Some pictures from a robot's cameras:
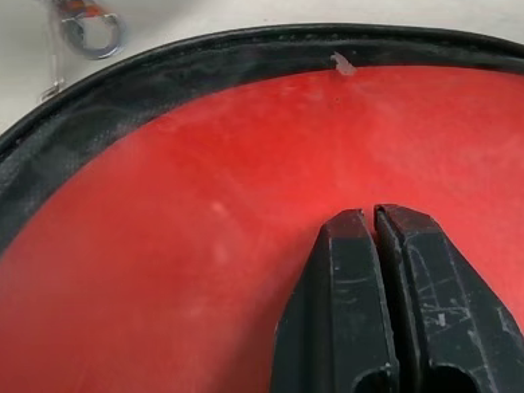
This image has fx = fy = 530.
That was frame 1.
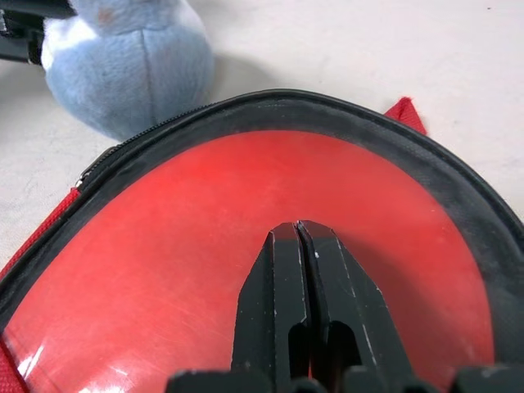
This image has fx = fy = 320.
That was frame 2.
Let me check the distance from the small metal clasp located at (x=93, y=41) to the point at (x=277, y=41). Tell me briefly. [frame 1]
I'd say 6.0 cm.
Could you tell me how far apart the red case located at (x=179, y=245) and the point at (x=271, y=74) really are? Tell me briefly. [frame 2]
They're about 11.9 cm apart.
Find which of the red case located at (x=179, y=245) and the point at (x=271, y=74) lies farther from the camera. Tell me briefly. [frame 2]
The point at (x=271, y=74) is further.
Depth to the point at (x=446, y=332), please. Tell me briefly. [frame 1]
Depth: 6.2 cm.
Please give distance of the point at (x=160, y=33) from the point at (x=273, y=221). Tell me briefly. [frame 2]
I get 8.9 cm.
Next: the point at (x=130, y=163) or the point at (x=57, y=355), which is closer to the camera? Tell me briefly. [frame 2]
It's the point at (x=57, y=355).
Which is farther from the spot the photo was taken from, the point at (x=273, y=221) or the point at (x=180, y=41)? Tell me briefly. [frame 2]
the point at (x=180, y=41)
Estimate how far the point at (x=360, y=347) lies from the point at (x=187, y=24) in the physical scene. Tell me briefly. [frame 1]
~13.1 cm
